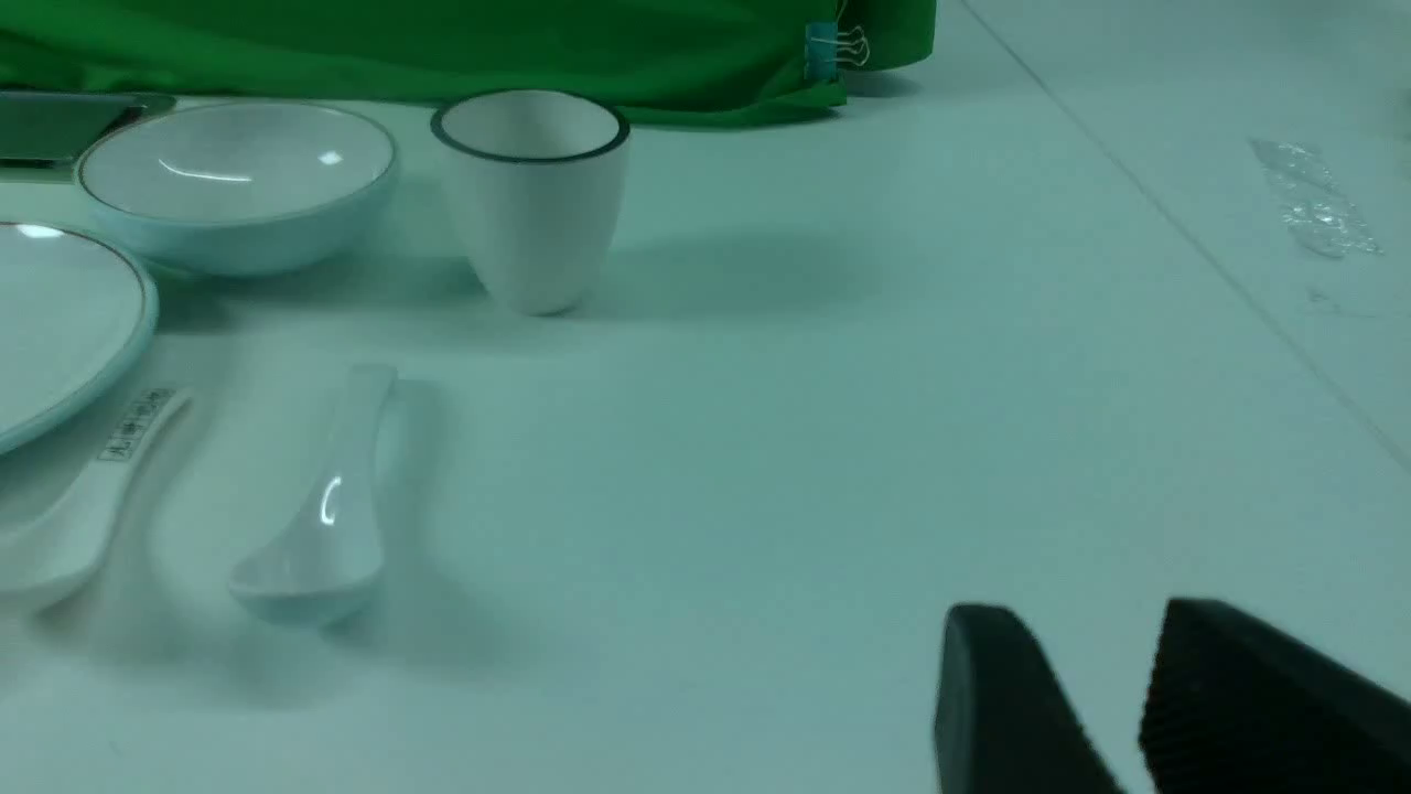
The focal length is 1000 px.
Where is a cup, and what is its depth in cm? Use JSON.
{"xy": [546, 240], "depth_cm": 39.7}
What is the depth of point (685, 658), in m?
0.288
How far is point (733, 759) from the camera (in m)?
0.263
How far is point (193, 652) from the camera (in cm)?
27.8
